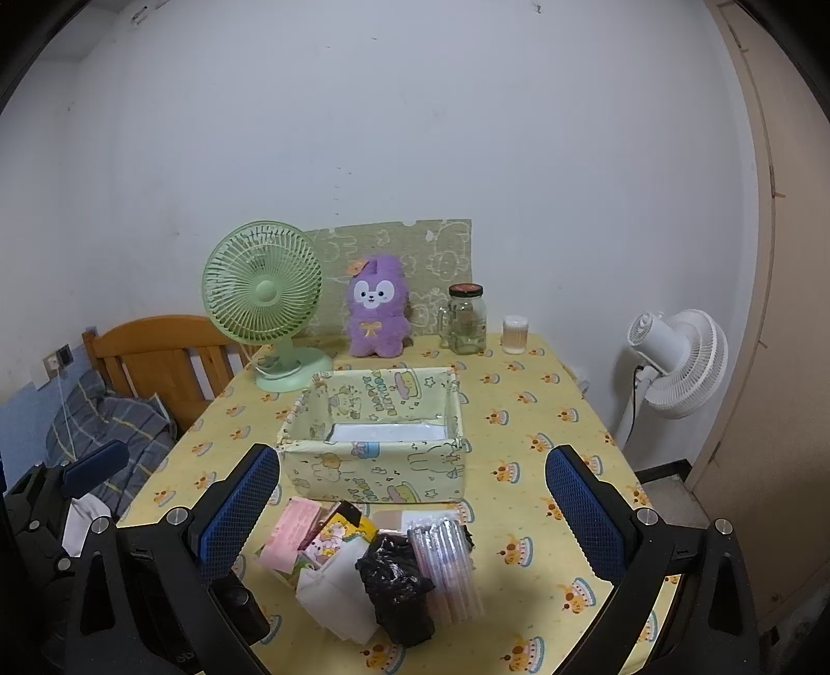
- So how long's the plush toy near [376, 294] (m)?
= 0.222
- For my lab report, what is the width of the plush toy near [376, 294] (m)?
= 0.121
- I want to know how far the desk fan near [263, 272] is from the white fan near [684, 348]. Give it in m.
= 0.903
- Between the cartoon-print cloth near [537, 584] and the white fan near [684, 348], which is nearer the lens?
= cartoon-print cloth
